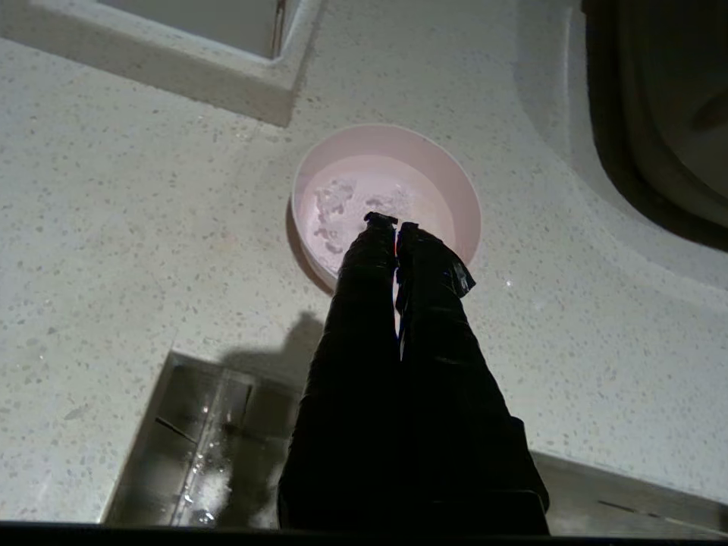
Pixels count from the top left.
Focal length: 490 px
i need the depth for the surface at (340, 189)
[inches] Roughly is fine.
13
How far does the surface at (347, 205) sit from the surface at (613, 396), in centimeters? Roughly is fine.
23
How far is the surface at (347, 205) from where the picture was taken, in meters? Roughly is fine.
0.34
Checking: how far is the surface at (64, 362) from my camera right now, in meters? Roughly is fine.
0.26
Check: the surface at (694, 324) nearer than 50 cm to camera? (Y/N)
Y
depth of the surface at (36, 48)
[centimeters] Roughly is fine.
30
